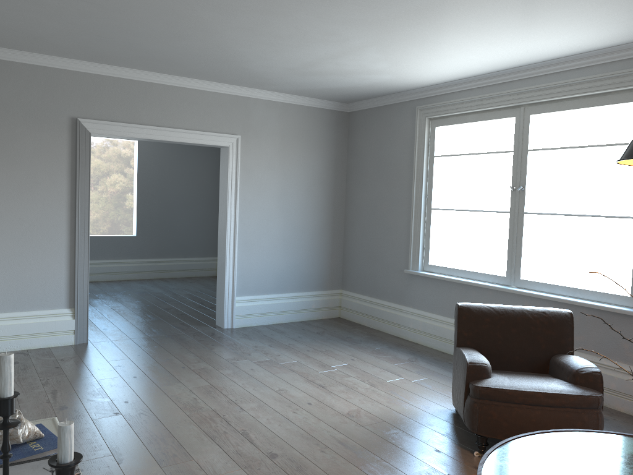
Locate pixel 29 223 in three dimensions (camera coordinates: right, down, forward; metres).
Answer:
(-2.68, -0.10, 5.12)

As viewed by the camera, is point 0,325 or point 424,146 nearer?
point 0,325

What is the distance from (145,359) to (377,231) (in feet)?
9.89

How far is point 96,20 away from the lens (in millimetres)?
3980

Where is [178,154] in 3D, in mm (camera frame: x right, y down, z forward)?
(-2511, -1435, 9964)

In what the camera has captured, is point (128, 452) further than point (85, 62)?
No

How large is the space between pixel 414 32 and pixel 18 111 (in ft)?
11.8

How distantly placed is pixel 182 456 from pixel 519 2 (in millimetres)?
3345

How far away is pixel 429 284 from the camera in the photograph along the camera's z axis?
19.2ft

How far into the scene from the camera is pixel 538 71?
15.5ft

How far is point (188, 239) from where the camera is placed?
1018 centimetres

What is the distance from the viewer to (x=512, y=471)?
6.88ft

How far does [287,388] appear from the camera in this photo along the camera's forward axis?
4.36 metres

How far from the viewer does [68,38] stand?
4457 millimetres

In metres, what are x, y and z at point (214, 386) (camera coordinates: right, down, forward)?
(-0.81, 1.21, 4.34)

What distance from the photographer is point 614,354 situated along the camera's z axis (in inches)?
166

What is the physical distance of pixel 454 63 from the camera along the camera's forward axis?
4787mm

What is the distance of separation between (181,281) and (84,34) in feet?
19.1

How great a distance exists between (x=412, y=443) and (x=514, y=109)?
3.14 m

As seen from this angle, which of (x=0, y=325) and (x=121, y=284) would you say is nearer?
(x=0, y=325)

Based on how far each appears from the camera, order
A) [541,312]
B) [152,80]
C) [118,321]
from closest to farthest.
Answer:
[541,312]
[152,80]
[118,321]

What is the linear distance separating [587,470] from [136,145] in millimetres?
8916

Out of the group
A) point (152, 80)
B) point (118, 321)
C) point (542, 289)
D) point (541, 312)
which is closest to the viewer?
point (541, 312)
